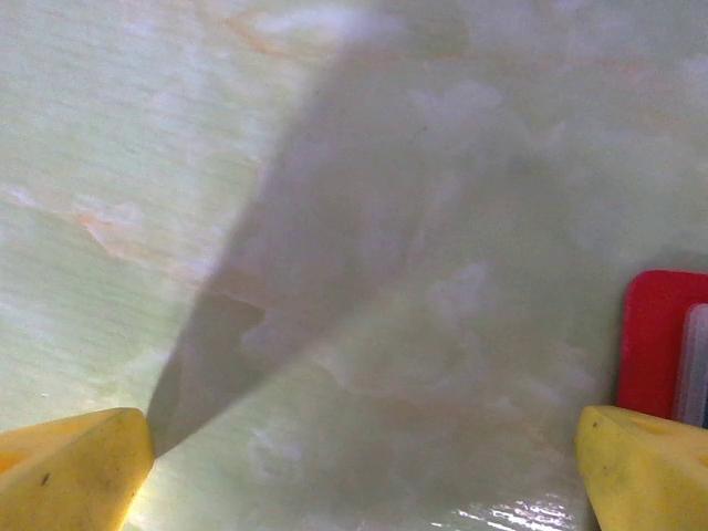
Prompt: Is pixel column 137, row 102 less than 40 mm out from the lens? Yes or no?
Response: no

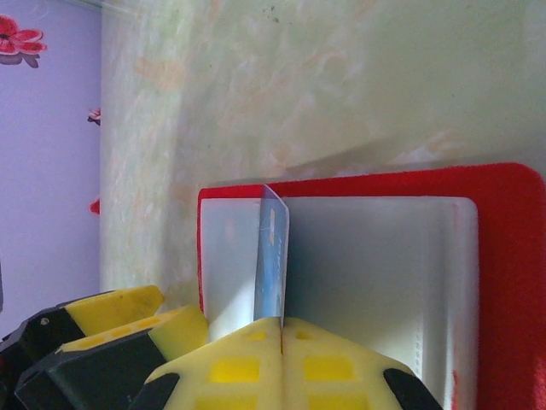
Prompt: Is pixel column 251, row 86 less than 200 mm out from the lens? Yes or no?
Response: yes

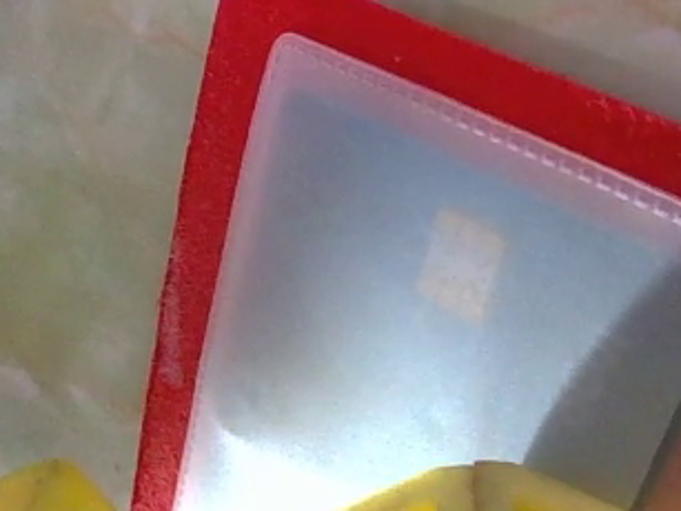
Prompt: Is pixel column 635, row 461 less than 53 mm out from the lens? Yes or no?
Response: no

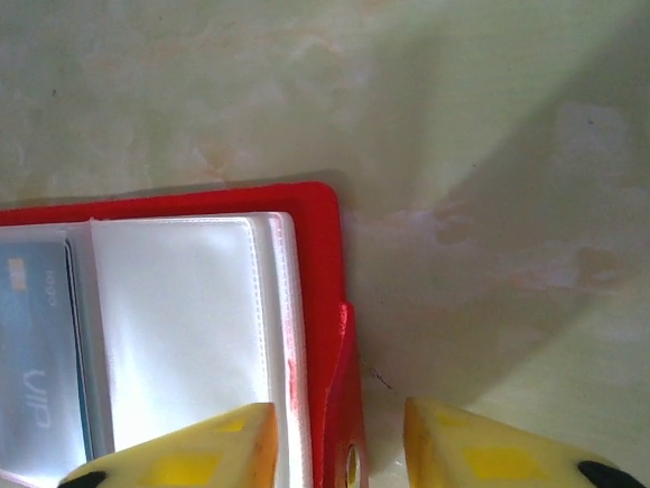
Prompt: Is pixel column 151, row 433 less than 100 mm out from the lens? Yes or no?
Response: no

